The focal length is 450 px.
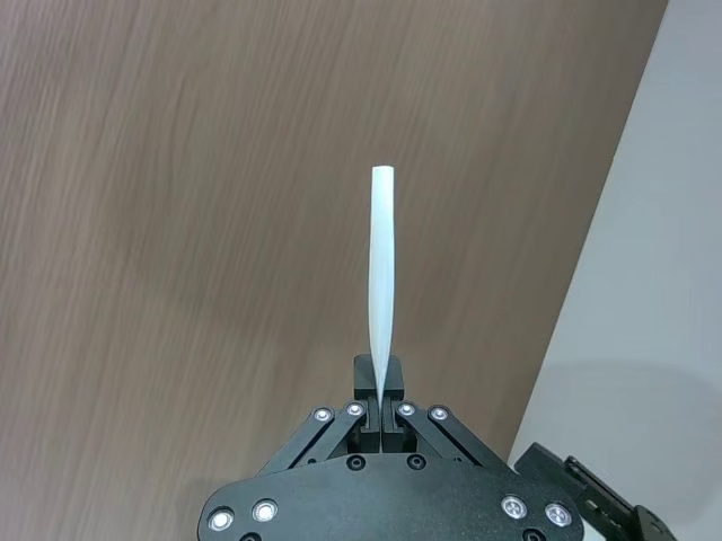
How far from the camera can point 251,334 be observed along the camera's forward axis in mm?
362

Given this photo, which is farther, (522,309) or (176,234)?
(522,309)

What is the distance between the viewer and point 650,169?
23.72 inches

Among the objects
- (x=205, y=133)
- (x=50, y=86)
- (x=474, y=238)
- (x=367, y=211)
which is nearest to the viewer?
(x=50, y=86)

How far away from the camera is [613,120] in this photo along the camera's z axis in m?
0.635

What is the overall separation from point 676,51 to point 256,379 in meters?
0.676

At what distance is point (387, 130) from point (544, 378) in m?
0.491

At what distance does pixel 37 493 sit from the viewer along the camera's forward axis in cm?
28.7

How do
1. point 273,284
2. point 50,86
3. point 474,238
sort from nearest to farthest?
point 50,86, point 273,284, point 474,238

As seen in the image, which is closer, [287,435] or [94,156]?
[94,156]

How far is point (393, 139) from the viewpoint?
1.307 ft

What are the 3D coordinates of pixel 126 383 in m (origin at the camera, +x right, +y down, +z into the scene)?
(-0.162, 0.077, 0.306)

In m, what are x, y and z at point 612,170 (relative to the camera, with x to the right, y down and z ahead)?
(0.365, -0.147, 0.638)

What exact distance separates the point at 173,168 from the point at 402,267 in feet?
0.794

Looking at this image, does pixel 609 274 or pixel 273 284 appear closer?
pixel 273 284

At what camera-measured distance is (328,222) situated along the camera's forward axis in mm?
381

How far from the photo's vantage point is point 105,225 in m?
0.270

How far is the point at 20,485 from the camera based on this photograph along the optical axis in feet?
0.914

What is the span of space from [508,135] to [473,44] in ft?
0.375

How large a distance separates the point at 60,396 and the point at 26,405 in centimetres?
1.7

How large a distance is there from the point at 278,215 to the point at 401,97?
0.507 ft

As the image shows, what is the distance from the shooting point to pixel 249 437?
0.392m

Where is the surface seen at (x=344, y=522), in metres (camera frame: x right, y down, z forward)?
(-0.004, 0.060, 0.106)
